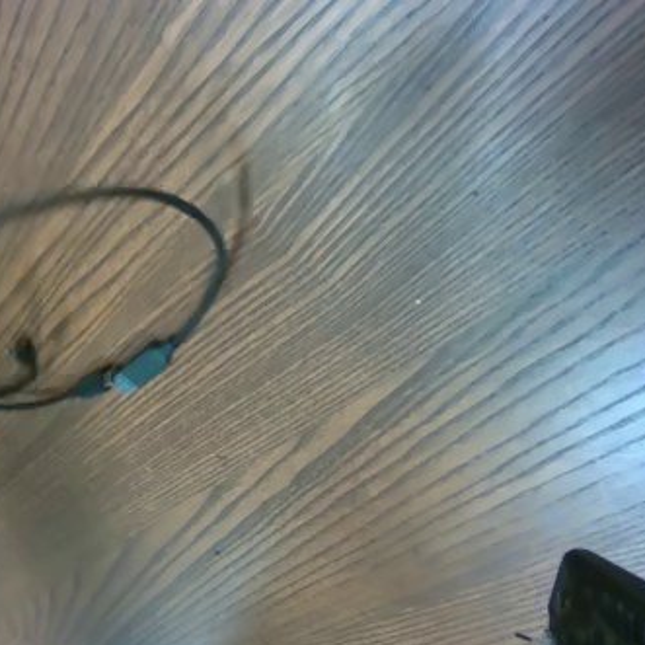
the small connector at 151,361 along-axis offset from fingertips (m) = 0.223
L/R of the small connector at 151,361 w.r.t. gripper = left
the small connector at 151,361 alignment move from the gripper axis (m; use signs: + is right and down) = (-0.051, 0.071)
